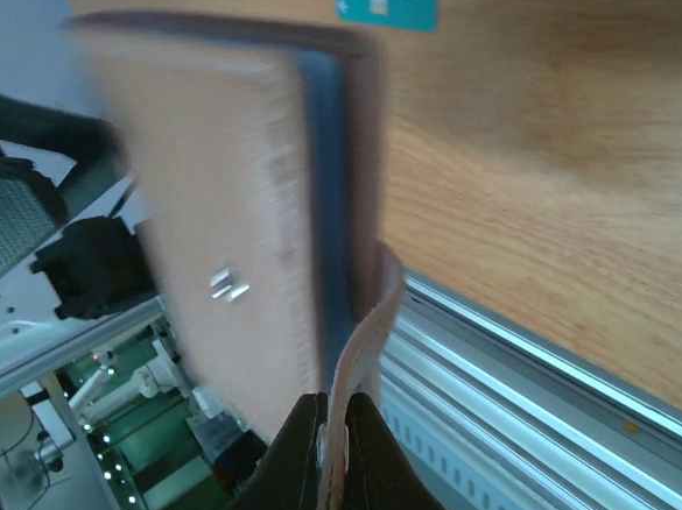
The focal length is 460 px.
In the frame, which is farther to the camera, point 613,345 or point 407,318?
point 407,318

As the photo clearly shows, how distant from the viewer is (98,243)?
1.344ft

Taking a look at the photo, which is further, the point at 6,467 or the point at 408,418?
the point at 6,467

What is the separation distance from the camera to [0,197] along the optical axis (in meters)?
0.103

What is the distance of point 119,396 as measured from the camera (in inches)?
52.45

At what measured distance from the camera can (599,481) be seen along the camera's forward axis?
20.1 cm

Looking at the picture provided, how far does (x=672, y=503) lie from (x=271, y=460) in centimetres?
18.7

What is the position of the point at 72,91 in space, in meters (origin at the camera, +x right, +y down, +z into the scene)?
(-0.374, -0.229, 0.625)

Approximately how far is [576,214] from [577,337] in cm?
5.2

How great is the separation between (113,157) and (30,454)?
0.940 meters

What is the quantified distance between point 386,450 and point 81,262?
411mm

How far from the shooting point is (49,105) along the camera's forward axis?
61.5 centimetres

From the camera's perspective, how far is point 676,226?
0.427 ft

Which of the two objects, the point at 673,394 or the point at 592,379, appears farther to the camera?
the point at 592,379

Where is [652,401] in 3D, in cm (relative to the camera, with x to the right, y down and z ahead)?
(12.3, 5.8, 18.2)

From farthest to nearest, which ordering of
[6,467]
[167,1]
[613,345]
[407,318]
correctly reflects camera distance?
[6,467]
[167,1]
[407,318]
[613,345]

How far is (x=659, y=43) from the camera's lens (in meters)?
0.113

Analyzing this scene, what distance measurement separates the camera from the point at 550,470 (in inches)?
8.83

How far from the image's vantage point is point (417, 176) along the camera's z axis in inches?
8.03

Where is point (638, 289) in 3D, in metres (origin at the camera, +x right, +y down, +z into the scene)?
(0.096, 0.011, 0.148)

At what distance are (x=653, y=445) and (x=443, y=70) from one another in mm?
170

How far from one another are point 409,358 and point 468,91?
17.2 cm

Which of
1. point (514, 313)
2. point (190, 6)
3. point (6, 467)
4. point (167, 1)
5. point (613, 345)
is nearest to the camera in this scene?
point (613, 345)
